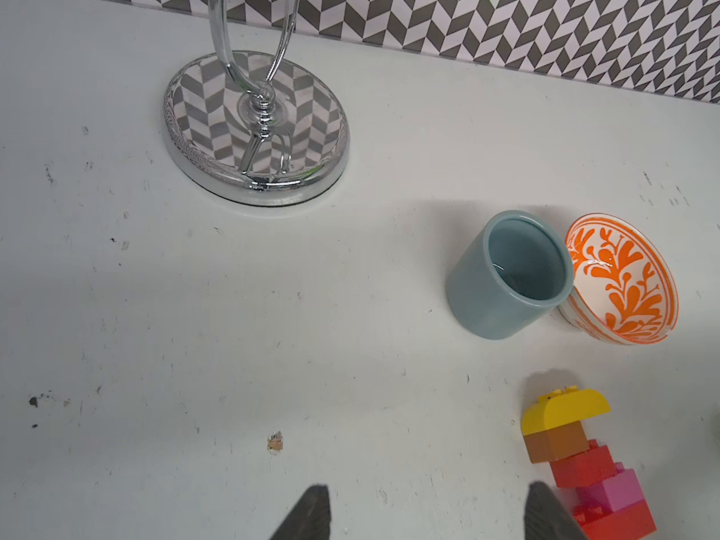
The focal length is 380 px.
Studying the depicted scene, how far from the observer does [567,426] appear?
10.40 inches

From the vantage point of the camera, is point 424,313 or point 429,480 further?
point 424,313

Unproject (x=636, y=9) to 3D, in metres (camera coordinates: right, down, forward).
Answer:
(0.360, -0.319, 0.463)

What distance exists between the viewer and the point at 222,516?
0.756 ft

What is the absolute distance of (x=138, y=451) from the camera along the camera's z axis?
23.7 cm

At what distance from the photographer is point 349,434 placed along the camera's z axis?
0.856 feet

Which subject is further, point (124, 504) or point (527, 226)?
point (527, 226)

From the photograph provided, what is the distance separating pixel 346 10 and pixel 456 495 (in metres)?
0.444

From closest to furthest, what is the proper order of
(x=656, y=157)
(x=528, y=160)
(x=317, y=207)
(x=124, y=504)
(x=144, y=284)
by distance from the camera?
(x=124, y=504)
(x=144, y=284)
(x=317, y=207)
(x=528, y=160)
(x=656, y=157)

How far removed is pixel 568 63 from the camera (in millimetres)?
516

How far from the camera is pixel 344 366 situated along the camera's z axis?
0.920ft

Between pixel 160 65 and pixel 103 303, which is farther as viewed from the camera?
pixel 160 65

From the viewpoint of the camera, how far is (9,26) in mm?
348

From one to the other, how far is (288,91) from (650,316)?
1.211ft

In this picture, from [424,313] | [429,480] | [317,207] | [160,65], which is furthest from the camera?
[160,65]

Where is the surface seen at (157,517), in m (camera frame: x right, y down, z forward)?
(-0.109, 0.127, 0.225)

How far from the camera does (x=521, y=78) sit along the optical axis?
19.31 inches

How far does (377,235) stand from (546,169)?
9.17 inches

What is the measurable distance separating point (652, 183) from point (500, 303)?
366 millimetres

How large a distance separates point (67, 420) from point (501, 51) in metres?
0.550

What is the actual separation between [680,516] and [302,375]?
31.8cm

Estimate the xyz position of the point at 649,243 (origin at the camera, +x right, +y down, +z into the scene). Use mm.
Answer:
(267, -24, 324)

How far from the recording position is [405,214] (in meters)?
0.351
